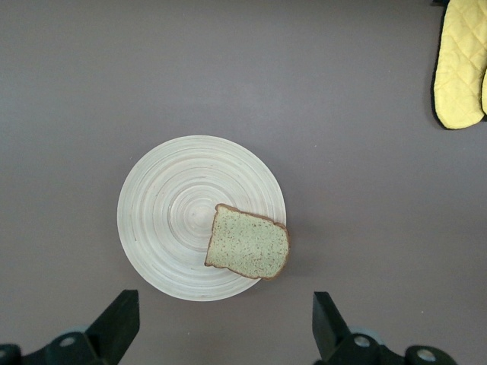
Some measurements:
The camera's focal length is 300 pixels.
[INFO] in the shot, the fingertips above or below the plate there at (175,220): Below
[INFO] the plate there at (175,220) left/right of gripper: Left
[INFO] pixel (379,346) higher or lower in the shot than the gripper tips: Lower
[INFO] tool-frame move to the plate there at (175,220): 0.122 m to the left, then 0.037 m down, then 0.384 m forward
